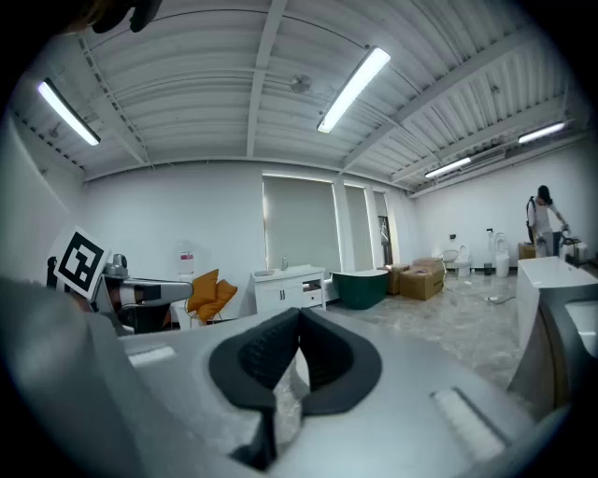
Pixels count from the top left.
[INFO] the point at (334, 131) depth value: 183 cm.
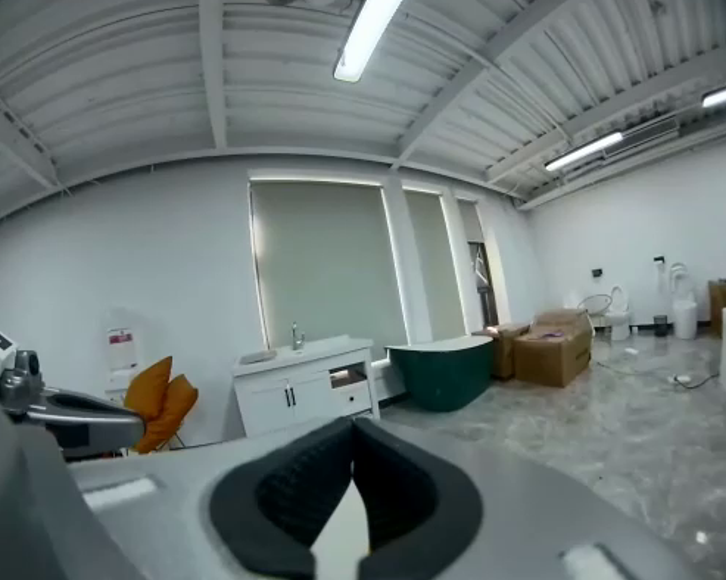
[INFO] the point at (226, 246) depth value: 171 cm.
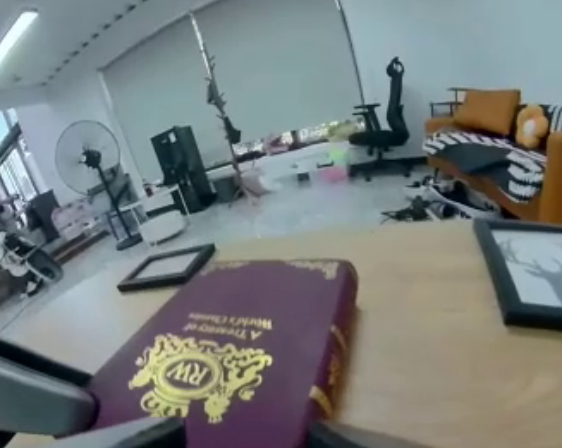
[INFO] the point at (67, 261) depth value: 288 cm.
